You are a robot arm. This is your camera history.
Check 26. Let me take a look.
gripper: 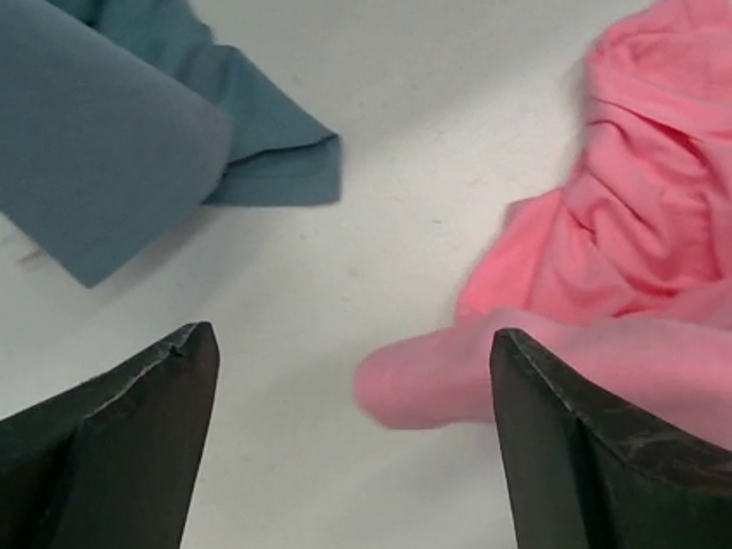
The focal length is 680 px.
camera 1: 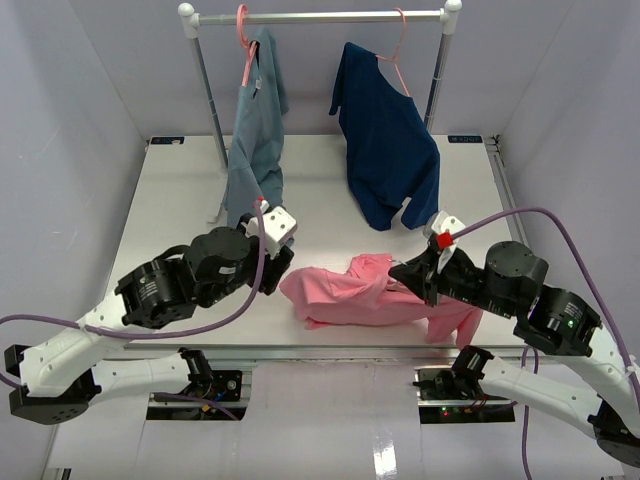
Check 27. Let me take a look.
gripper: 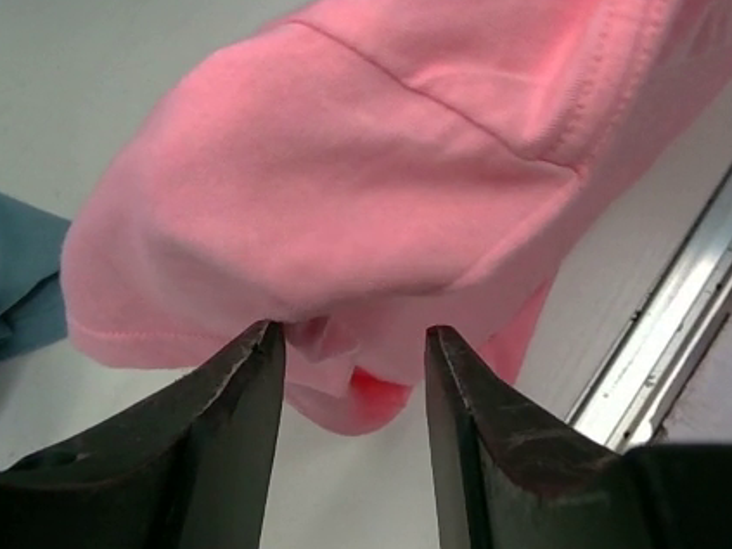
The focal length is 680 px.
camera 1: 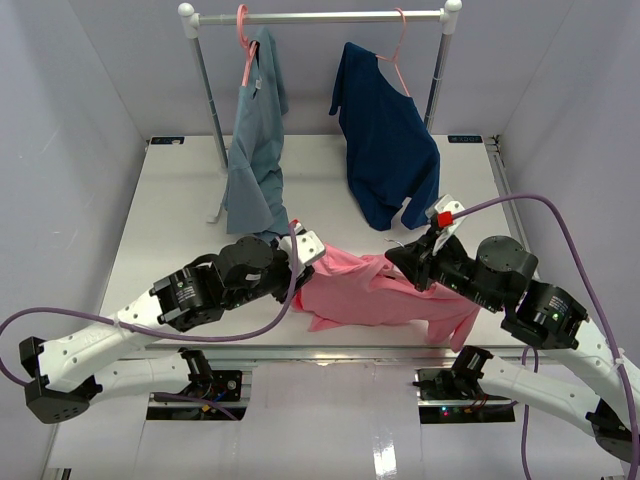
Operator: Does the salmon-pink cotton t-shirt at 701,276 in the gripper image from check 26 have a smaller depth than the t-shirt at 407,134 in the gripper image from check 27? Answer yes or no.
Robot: No
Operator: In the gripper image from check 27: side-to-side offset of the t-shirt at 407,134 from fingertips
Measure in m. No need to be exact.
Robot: 0.01 metres right
